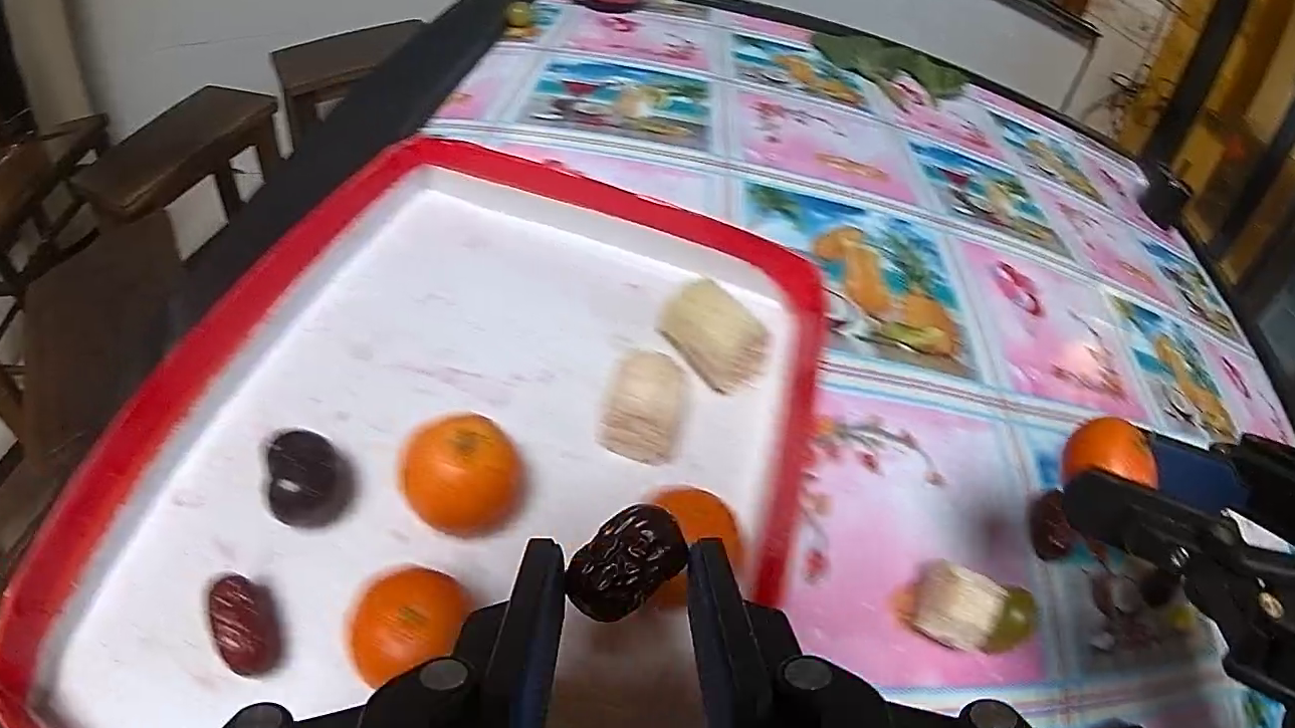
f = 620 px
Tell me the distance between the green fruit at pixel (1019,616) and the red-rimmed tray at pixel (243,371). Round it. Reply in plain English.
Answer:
Looks like 12 inches.
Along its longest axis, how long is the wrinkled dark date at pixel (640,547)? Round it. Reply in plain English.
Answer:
Probably 1 inch.
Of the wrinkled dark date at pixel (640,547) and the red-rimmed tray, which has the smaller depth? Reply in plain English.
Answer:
The wrinkled dark date is nearer.
